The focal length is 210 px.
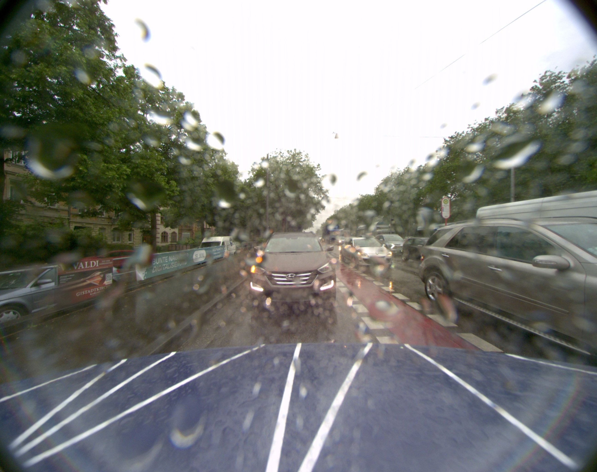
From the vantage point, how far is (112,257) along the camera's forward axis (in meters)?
16.0

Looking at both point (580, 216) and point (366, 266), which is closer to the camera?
point (580, 216)

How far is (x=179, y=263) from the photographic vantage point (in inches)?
322

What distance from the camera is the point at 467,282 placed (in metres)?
3.58

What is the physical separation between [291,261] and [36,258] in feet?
72.0

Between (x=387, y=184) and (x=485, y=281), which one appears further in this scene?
(x=387, y=184)

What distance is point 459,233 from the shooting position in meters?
4.11

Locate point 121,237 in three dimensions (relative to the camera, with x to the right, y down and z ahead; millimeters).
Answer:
(-27092, -174, 31953)

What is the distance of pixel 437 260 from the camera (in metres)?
4.47

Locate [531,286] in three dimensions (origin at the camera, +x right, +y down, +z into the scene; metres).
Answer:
(2.88, 0.59, 2.60)

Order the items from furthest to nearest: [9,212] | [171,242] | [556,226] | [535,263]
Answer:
1. [171,242]
2. [9,212]
3. [556,226]
4. [535,263]

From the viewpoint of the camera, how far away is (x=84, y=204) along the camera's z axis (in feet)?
27.5

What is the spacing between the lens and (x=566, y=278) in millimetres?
2260

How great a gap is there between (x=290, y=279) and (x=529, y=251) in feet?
11.1

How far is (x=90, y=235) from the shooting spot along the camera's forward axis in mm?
18798

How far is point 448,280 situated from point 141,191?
12.9m

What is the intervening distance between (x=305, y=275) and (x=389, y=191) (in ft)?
192

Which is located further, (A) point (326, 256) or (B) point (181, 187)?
(B) point (181, 187)

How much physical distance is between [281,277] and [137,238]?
134 feet

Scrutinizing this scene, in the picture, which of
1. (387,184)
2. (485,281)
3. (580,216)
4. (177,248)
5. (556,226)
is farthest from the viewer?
(387,184)

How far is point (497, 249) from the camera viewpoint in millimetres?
3184

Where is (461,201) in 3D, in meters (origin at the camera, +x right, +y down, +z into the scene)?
(32.09, -7.24, 41.47)

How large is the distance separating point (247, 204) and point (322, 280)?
29966 mm
